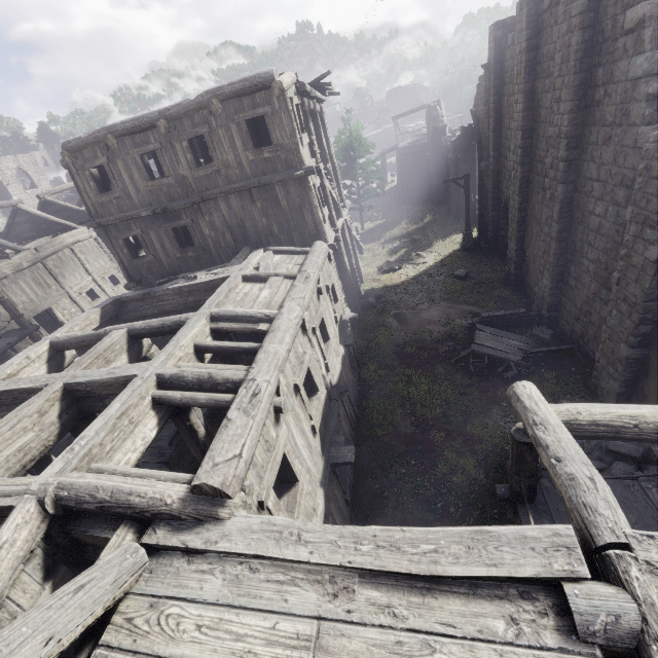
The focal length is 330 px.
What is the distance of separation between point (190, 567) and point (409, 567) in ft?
7.39

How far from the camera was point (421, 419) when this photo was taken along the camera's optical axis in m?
10.9

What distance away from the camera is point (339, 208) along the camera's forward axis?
16672 millimetres

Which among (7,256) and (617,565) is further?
(7,256)

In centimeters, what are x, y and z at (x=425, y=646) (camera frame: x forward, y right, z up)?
(253, 74, -244)

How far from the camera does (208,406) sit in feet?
18.3

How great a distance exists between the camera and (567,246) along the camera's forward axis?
39.1ft

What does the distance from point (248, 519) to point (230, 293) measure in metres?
6.25

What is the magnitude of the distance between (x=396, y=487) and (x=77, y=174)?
16.3m

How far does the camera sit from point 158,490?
12.9 feet

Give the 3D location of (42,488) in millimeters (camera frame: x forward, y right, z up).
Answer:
(3996, -3478, -1942)

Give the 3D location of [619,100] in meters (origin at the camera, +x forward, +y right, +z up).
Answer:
(8.34, 7.36, 5.80)

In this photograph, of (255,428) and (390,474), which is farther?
(390,474)

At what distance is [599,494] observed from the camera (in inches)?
119

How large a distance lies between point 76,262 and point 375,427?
24257 millimetres

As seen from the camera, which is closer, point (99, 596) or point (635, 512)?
point (99, 596)

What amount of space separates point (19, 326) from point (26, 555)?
2153 centimetres

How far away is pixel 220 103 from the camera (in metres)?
11.0

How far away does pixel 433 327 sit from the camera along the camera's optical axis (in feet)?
50.9

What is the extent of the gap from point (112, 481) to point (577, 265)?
14.0 metres

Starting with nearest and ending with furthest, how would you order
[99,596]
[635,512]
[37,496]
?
[99,596] → [37,496] → [635,512]

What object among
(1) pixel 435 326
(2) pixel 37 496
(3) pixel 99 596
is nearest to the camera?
(3) pixel 99 596

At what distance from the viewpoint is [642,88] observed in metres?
7.55
